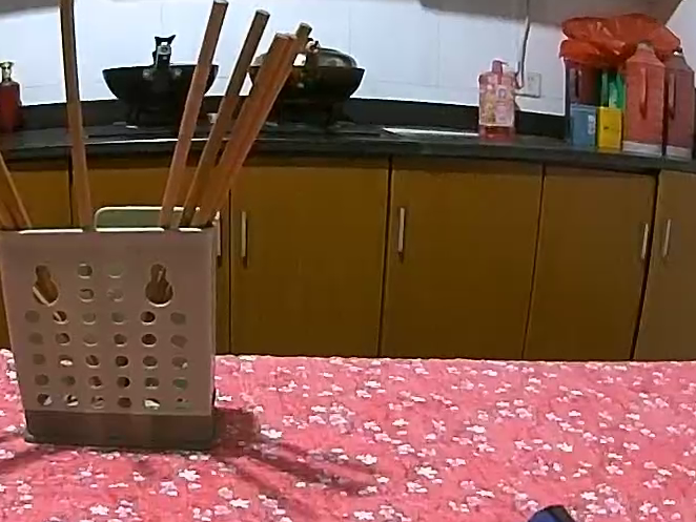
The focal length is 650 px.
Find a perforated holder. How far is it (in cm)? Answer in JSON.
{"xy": [111, 310], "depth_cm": 37.7}
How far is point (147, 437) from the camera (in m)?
0.41
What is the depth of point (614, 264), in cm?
160.0
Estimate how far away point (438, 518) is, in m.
0.34
